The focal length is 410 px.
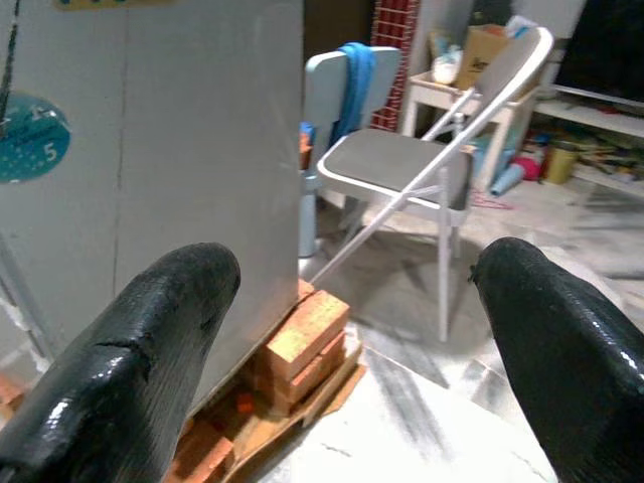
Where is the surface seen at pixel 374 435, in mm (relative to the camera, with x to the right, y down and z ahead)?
(114, 420, 858)

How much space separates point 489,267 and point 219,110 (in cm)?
44.8

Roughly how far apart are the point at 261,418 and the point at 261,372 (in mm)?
101

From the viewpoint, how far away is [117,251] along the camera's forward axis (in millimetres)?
417

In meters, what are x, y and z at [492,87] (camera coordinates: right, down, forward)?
(0.359, -0.316, 0.845)

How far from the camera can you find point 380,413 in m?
0.899

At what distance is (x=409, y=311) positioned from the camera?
3.770 feet

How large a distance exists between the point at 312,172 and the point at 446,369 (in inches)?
25.51

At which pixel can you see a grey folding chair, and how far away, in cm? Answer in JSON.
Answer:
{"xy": [401, 165], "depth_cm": 100.5}

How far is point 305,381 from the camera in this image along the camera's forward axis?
2.754ft

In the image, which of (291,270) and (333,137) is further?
(333,137)

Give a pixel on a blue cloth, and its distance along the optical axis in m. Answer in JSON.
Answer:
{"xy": [353, 76], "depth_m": 1.048}

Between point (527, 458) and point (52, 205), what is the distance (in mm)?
959

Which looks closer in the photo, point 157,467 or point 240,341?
point 157,467

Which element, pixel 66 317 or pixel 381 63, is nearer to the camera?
pixel 66 317

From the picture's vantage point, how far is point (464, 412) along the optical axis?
912mm

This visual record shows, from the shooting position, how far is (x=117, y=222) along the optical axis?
0.406 meters

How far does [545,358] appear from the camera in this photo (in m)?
0.073

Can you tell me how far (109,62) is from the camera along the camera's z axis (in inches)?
13.53
